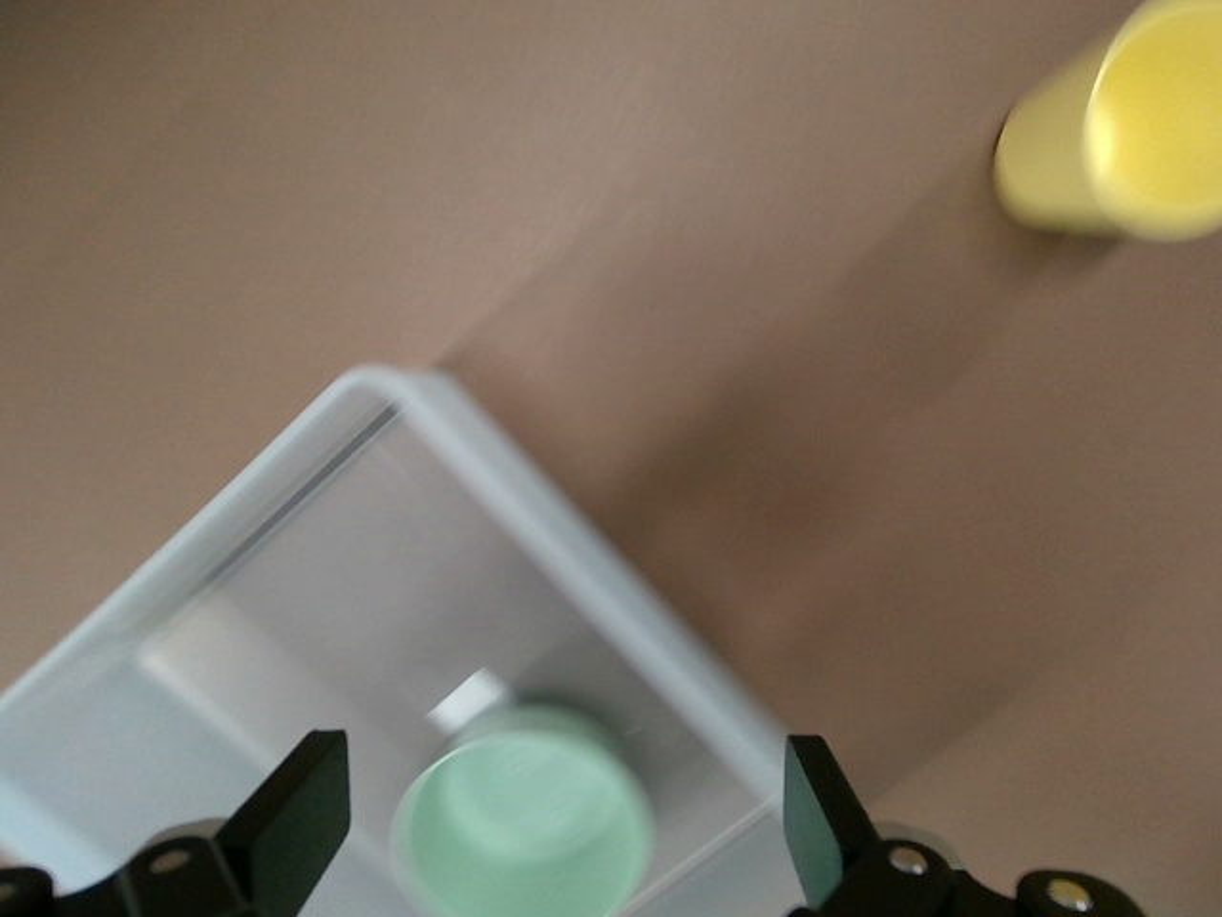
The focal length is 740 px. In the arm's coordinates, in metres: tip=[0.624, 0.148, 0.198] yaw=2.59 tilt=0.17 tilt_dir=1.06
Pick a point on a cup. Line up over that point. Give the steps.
Cup: pixel (1079, 142)
Going straight down, the gripper lands at: (591, 485)
Offset right in the image ≈ 0.184 m
Offset up in the image ≈ 0.144 m
Image right, in the arm's axes = (cos(yaw), sin(yaw)) = (cos(2.59), sin(2.59)) = (-0.852, 0.524)
Image up, in the arm's axes = (-sin(yaw), cos(yaw)) = (-0.524, -0.852)
Move = offset right × image right + offset up × image up = 0.184 × (-0.852, 0.524) + 0.144 × (-0.524, -0.852) = (-0.232, -0.026) m
Target = tip + move = (0.624, 0.148) + (-0.232, -0.026) = (0.392, 0.122) m
Distance to move = √((-0.232)² + (-0.026)²) = 0.233 m
Already lined up (within 0.02 m)? 0.233 ≥ 0.02, so no
